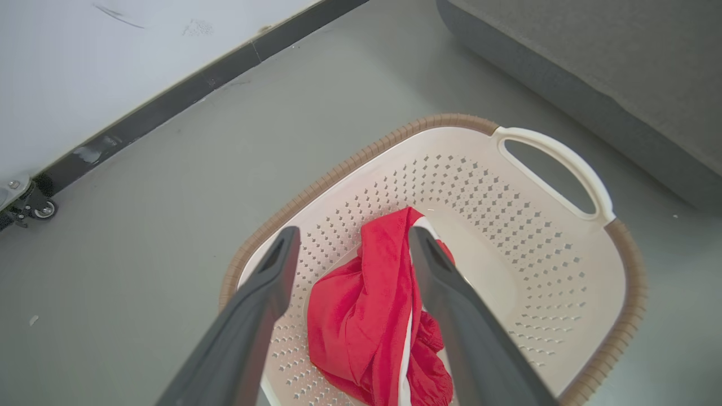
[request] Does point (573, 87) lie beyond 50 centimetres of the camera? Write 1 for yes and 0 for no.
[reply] 0
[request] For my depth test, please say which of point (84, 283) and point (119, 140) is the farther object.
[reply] point (119, 140)
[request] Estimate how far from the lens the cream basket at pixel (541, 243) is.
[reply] 27.4 centimetres
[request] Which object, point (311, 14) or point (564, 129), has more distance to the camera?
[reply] point (311, 14)
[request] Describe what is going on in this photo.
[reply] A gripper with two dark fingers is held above a cream perforated basket with a tan rim, which has a crumpled red and white cloth inside. The basket is on a plain grey floor. A white wall with a dark baseboard, a caster wheel and a large grey object are visible around it.
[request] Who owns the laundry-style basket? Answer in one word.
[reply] Unknown
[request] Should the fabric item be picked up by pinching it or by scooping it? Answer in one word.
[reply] Pinching
